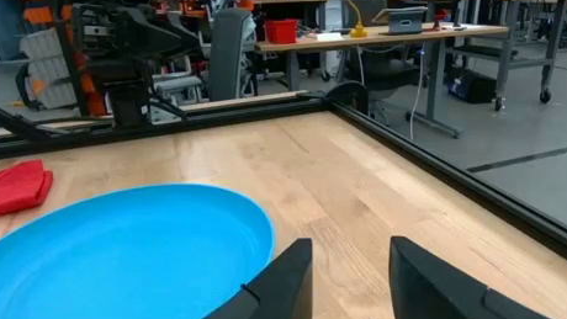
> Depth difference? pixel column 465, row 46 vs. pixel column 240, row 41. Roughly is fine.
2.0 m.
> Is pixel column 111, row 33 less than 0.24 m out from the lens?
No.
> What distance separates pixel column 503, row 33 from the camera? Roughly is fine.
2.9 m.
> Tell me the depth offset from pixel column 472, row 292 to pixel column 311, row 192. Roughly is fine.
0.4 m.
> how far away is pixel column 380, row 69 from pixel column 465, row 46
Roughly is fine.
1.2 m.
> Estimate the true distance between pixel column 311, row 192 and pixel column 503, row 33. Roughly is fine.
3.0 m.
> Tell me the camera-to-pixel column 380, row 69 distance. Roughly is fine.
3.0 m.
